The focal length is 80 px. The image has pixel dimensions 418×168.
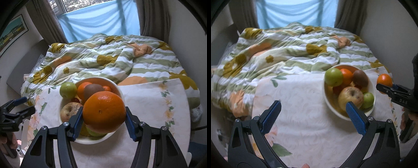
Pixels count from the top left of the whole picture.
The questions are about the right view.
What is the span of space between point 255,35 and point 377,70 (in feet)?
3.54

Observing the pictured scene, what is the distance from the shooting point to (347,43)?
0.75 m

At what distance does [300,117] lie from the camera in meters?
0.20

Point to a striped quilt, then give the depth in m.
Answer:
(288,51), 0.577 m

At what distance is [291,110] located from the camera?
0.21 m

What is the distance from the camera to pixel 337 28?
1.11 meters

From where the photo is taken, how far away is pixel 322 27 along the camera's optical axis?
0.89 m

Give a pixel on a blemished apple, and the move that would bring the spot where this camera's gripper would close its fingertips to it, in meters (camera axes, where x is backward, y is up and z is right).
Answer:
(351,98), offset (-0.043, -0.011, 0.090)

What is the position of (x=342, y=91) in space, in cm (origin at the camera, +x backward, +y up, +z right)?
(-19.8, -3.1, 7.4)

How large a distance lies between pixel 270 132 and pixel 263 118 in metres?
0.17

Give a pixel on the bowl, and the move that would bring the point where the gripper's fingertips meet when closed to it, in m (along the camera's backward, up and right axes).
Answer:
(328,102), offset (-0.068, -0.025, 0.037)

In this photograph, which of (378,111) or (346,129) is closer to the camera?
(346,129)

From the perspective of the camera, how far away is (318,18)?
1050mm

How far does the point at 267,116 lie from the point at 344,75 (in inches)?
8.83

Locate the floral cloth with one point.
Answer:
(301, 116)

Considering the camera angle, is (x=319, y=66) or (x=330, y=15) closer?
(x=319, y=66)

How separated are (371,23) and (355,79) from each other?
1.18m

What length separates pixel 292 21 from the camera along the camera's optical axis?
101.9cm

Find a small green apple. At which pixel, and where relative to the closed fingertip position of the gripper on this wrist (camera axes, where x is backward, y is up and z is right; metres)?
(368,100), offset (-0.060, -0.027, 0.160)

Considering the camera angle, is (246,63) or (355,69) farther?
(246,63)

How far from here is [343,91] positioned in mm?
196

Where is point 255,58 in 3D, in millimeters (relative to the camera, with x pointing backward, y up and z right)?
(-515, 176, -493)
